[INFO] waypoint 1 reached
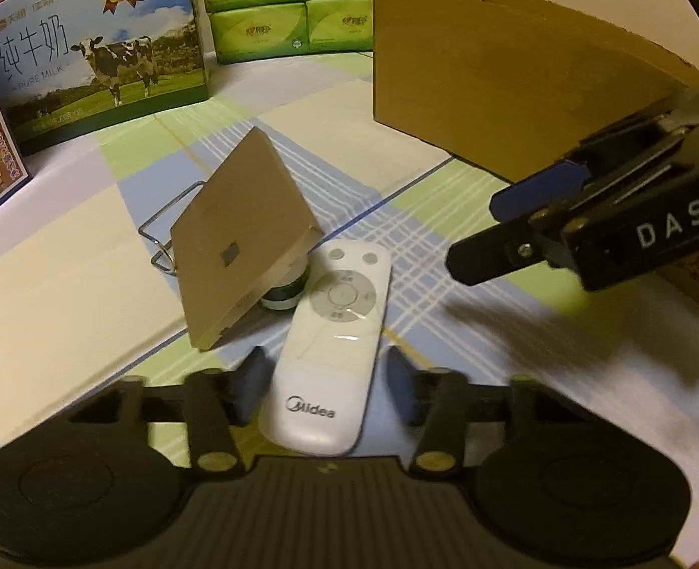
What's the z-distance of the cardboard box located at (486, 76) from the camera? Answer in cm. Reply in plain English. From where the picture was taken, the cardboard box located at (486, 76) is about 21.5 centimetres away.
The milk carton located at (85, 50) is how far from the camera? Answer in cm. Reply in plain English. The distance between the lens and the milk carton located at (85, 50) is 25.3 centimetres.
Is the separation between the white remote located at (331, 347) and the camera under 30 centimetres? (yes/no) Yes
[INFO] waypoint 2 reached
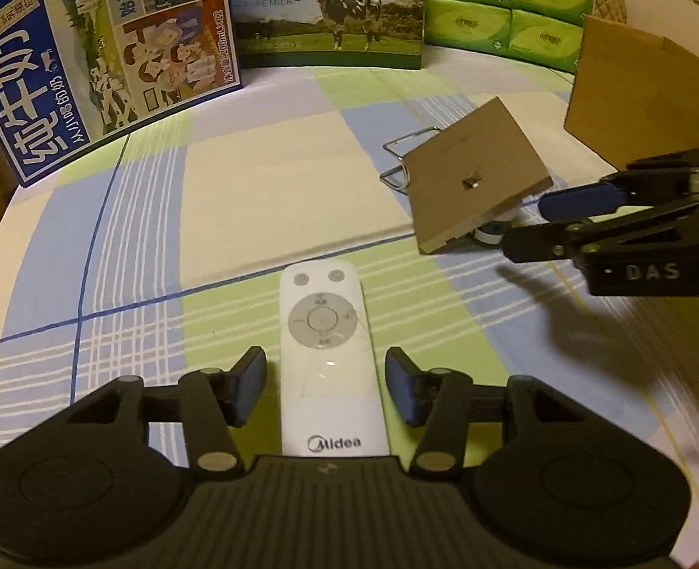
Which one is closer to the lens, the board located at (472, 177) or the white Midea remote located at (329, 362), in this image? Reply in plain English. Of the board located at (472, 177) and the white Midea remote located at (329, 362), the lower depth value goes to the white Midea remote.
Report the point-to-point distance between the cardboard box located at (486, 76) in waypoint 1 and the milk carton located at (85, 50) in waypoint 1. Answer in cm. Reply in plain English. The cardboard box located at (486, 76) in waypoint 1 and the milk carton located at (85, 50) in waypoint 1 are 37.7 centimetres apart.
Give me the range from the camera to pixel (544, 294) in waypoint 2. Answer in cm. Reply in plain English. Pixel (544, 294) in waypoint 2 is at a depth of 19.2 centimetres.
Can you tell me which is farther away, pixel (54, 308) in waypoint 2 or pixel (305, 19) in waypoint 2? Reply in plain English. Comparing pixel (305, 19) in waypoint 2 and pixel (54, 308) in waypoint 2, the more distant object is pixel (305, 19) in waypoint 2.
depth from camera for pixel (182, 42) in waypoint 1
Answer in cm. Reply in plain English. Looking through the camera, pixel (182, 42) in waypoint 1 is about 29.3 centimetres away.
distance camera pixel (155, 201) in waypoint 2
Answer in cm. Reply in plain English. Along the camera's viewing axis, pixel (155, 201) in waypoint 2 is 24.7 centimetres out.
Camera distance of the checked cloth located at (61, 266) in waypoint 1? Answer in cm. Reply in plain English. Along the camera's viewing axis, the checked cloth located at (61, 266) in waypoint 1 is 20.0 centimetres out.
